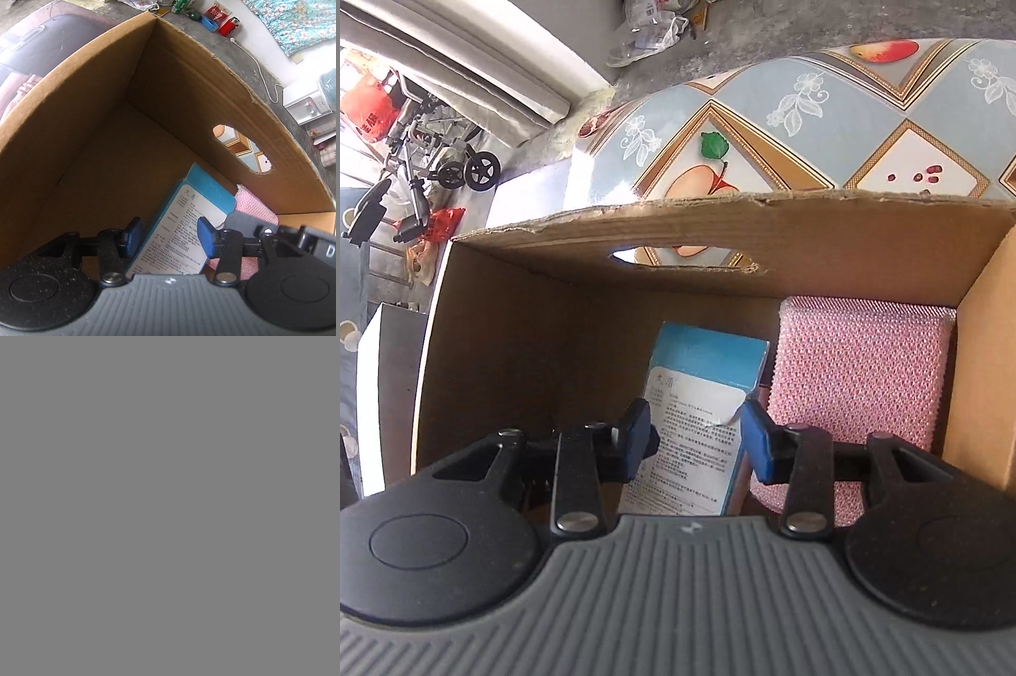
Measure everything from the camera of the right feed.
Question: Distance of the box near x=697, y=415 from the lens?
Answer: 0.208 m

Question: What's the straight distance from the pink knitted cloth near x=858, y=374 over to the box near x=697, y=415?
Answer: 0.088 m

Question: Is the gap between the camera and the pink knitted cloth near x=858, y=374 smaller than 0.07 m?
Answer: nope

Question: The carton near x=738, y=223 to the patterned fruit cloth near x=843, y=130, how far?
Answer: 0.162 m

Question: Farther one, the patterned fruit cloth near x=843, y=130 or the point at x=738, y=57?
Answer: the point at x=738, y=57

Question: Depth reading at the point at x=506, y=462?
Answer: 0.076 m

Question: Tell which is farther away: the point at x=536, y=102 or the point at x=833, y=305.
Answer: the point at x=536, y=102

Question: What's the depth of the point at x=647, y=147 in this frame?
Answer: 0.310 m

